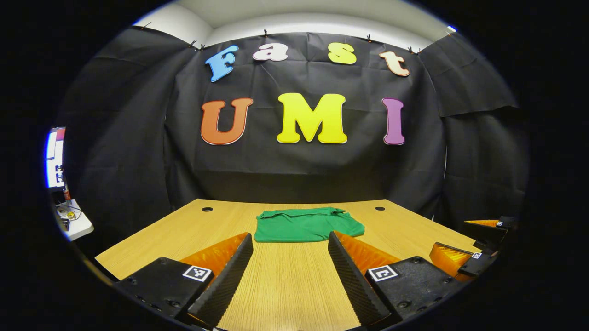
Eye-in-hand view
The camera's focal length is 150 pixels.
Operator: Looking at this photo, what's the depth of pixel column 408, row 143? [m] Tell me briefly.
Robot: From the lens, pixel column 408, row 143 is about 0.635 meters away.
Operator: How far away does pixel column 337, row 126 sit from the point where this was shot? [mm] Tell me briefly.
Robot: Along the camera's viewing axis, pixel column 337, row 126 is 659 millimeters out.
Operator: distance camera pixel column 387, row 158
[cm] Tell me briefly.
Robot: The camera sees pixel column 387, row 158 at a depth of 67.2 centimeters.
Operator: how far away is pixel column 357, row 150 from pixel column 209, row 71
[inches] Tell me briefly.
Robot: The distance separating pixel column 209, row 71 and pixel column 357, row 150 is roughly 40.2 inches.
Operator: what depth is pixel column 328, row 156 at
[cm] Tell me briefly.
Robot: The z-distance from the camera to pixel column 328, row 156 is 67.1 centimeters.
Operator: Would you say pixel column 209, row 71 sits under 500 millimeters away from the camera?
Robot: Nope.
